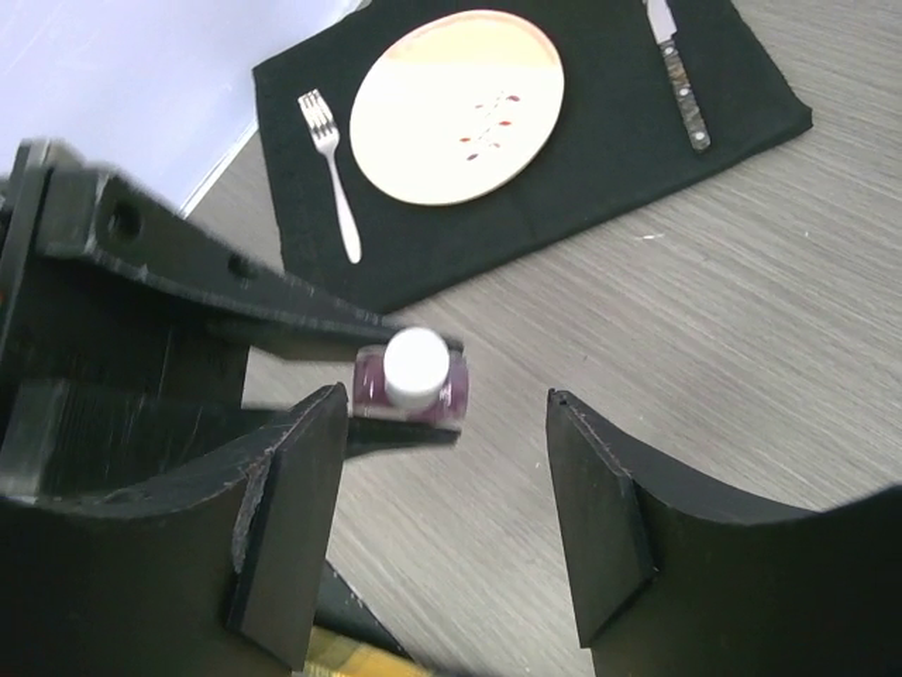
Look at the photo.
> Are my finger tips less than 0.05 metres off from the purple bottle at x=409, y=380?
Yes
